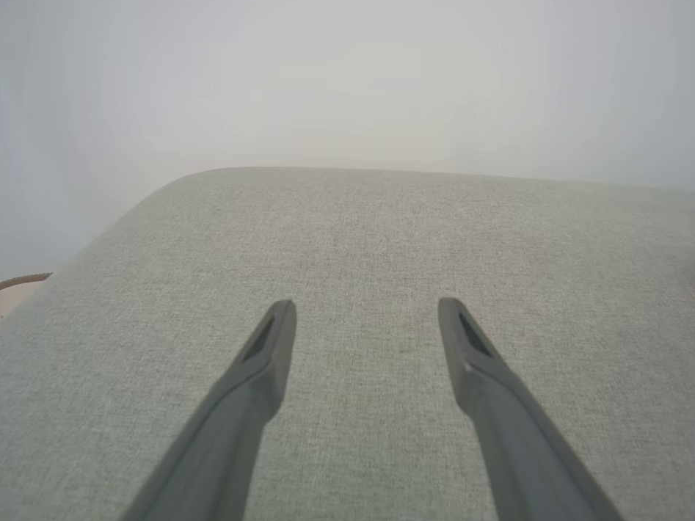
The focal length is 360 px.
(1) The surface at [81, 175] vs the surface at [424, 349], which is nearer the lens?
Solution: The surface at [424, 349]
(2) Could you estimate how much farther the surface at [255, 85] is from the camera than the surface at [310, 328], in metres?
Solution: 0.38 meters
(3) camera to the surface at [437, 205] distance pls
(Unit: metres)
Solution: 0.36 meters
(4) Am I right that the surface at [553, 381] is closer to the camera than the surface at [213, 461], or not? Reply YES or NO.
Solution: NO
